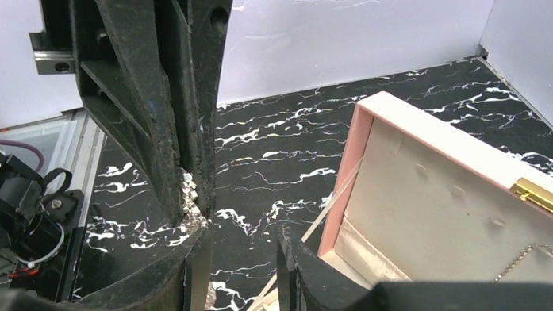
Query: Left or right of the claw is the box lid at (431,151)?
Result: right
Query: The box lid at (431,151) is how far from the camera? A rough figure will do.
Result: around 205 millimetres
